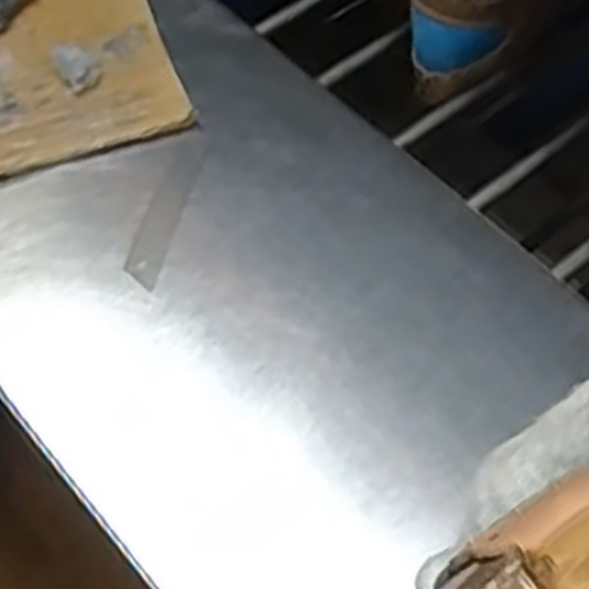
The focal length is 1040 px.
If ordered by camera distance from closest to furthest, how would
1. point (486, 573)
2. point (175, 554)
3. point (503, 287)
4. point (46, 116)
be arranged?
point (486, 573) < point (175, 554) < point (503, 287) < point (46, 116)

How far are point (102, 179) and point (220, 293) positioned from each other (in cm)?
9.5

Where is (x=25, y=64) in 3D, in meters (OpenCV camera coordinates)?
(-0.148, -0.127, 0.581)

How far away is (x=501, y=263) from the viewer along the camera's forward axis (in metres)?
0.511

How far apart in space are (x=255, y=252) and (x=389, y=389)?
0.328 ft

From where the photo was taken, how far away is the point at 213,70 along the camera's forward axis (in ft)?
1.933

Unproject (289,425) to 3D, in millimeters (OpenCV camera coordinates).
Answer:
(-2, 58, 461)

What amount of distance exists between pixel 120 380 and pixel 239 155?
0.143m

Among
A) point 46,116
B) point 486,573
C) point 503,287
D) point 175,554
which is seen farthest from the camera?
point 46,116

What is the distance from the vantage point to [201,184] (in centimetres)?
54.2

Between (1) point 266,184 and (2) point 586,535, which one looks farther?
(1) point 266,184

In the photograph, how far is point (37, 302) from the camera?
50.2cm

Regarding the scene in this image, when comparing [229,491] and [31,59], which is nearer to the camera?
[229,491]

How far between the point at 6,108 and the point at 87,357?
0.539ft

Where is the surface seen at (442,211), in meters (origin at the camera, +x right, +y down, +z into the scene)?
(0.075, -0.042, 0.528)

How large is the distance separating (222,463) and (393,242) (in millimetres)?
141

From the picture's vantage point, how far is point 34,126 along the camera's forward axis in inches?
22.09

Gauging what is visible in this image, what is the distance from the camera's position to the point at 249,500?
44.8 cm

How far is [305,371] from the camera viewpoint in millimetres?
477

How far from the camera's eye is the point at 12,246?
1.717ft

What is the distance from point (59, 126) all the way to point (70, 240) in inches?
2.98

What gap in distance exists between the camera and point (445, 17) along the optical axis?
59.9 cm

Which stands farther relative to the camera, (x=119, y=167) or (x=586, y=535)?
(x=119, y=167)
